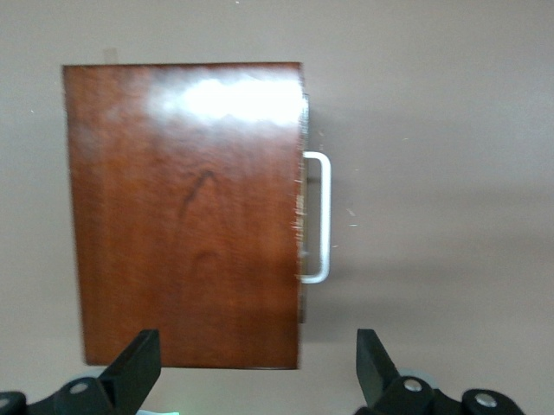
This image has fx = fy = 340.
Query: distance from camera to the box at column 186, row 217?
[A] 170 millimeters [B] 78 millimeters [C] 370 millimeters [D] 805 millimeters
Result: C
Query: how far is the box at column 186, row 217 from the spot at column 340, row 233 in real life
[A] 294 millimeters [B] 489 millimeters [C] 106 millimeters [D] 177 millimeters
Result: A
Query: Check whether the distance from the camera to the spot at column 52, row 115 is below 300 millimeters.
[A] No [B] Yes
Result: A
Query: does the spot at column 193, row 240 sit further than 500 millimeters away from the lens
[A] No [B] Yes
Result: A
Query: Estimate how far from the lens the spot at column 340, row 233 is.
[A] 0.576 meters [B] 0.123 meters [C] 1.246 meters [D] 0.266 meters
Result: A
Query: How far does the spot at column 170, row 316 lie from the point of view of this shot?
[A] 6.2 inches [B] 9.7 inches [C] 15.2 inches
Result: C
